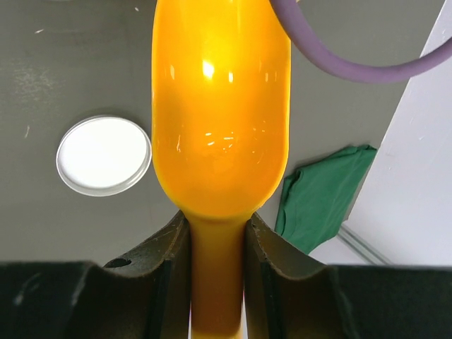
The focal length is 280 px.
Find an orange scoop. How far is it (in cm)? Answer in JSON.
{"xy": [222, 51], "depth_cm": 9.8}
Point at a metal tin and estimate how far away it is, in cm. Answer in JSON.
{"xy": [87, 190], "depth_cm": 27.2}
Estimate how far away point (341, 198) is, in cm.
58.7
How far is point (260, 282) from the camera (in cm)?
7.9
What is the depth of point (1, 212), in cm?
24.2
